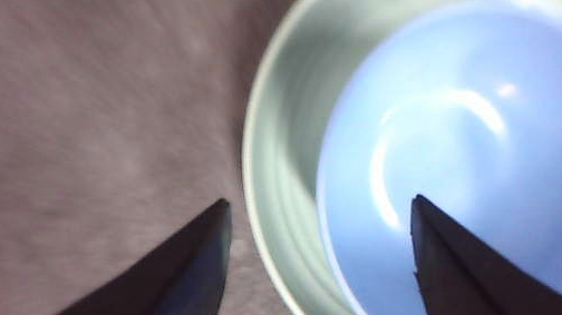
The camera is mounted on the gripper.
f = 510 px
Operator: How far in front of the tool tip does the blue bowl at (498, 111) sit along the approach axis, ignoring sideways offset?
Robot: 12.2 centimetres
Operator: Give the horizontal offset in the image from the fingertips to the blue bowl.
Robot: 8.4 centimetres right
